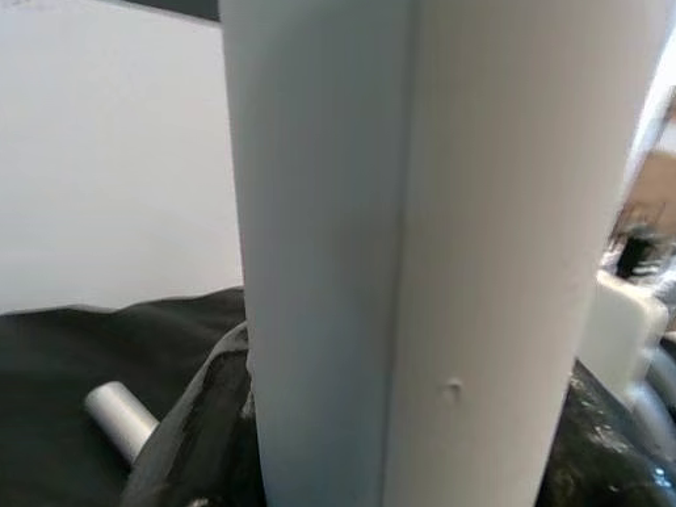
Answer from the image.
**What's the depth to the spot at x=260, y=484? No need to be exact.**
6 cm, roughly.

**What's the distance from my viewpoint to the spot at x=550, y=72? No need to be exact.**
I'd say 5 cm.

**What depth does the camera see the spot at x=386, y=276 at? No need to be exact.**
6 cm or so.

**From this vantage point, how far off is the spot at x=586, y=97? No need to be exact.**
I'd estimate 5 cm.

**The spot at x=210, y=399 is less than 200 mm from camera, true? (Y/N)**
Y

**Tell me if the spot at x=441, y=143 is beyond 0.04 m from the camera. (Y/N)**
Y

